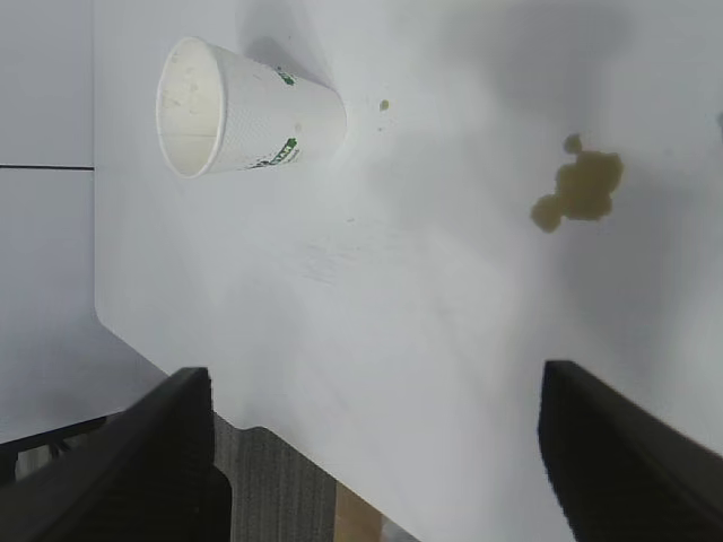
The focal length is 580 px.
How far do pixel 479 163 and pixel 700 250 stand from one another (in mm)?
130

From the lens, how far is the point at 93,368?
92.3cm

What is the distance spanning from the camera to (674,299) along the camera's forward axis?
28.2cm

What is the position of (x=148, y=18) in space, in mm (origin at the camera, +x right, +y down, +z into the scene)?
(-234, -260, 633)

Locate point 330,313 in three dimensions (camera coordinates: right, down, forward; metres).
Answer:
(-0.027, 0.043, 0.449)

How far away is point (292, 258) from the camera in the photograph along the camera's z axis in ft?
1.569

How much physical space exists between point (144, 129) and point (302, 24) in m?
0.284

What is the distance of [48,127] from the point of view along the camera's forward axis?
776 mm

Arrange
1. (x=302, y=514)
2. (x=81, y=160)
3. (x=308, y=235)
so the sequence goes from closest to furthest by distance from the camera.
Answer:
(x=308, y=235), (x=81, y=160), (x=302, y=514)

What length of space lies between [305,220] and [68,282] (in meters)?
0.554

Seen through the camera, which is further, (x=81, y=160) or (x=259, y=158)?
(x=81, y=160)

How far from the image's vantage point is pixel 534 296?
331 millimetres

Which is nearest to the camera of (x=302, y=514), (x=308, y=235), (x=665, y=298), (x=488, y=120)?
(x=665, y=298)

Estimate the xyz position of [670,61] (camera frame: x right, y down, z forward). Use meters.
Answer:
(0.145, -0.093, 0.277)

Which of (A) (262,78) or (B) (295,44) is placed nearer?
(A) (262,78)

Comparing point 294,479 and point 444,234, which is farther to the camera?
point 294,479

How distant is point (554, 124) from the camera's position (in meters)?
0.319

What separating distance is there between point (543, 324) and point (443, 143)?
0.129 meters

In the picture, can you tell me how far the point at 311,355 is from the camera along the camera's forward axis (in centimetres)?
46.7

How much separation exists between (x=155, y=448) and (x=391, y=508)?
35.4 cm

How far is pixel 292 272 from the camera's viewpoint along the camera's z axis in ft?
1.572

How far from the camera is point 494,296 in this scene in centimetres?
34.9

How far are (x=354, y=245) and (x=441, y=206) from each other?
83 mm
